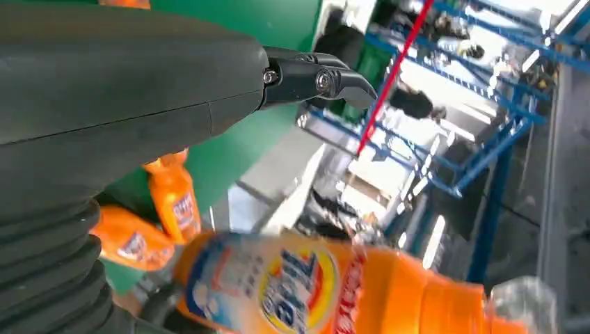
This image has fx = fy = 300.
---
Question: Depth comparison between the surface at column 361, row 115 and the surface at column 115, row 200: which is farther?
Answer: the surface at column 361, row 115

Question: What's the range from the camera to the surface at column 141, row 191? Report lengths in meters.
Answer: approx. 0.60 metres

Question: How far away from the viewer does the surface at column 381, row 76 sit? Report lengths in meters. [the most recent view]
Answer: approx. 2.98 metres

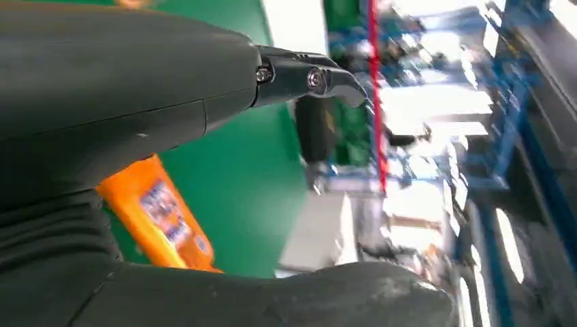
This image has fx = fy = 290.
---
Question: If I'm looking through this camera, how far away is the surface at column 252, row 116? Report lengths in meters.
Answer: approx. 0.78 metres

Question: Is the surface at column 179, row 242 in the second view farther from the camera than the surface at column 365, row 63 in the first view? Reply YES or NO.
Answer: NO

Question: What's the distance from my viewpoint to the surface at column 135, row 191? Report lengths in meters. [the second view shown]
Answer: approx. 0.36 metres

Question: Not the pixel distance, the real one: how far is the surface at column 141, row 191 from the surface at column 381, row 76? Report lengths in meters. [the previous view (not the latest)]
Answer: approx. 2.81 metres

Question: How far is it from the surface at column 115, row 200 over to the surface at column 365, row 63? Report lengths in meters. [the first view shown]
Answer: approx. 2.80 metres

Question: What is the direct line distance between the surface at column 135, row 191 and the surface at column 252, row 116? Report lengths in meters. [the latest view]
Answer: approx. 0.46 metres

